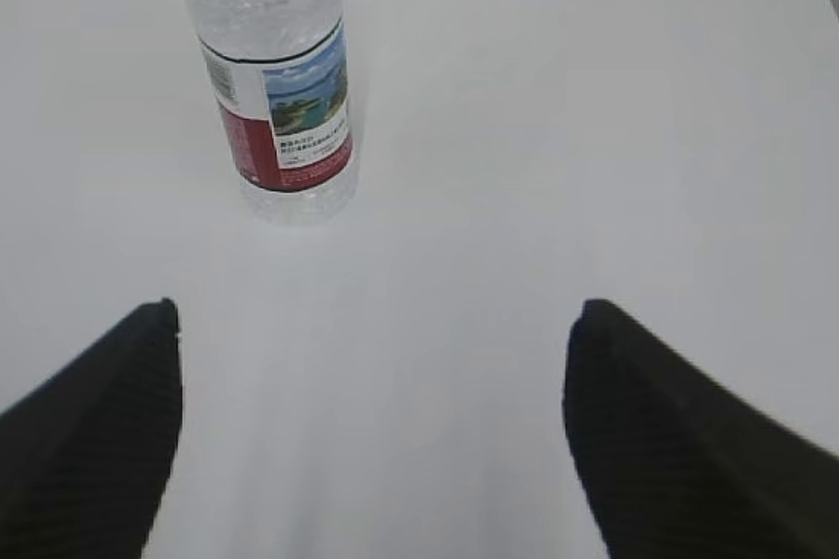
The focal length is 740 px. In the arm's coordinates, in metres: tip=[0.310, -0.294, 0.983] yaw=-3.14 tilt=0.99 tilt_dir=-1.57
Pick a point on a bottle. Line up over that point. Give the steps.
Bottle: pixel (266, 32)
Spot straight below the gripper: (365, 520)
Offset right in the picture ≈ -0.037 m
Offset up in the picture ≈ 0.158 m
Picture right, in the arm's axes = (cos(yaw), sin(yaw)) = (cos(-3.14), sin(-3.14)) = (-1.000, -0.002)
Picture up, in the arm's axes = (-sin(yaw), cos(yaw)) = (0.002, -1.000)
Move = offset right · picture right + offset up · picture up = -0.037 · (-1.000, -0.002) + 0.158 · (0.002, -1.000) = (0.037, -0.158) m
New position = tip + move = (0.310, -0.294) + (0.037, -0.158) = (0.347, -0.452) m
Length of the move = √(0.037² + (-0.158)²) = 0.162 m
Lined up to begin with (within 0.02 m)? 0.162 ≥ 0.02, so no
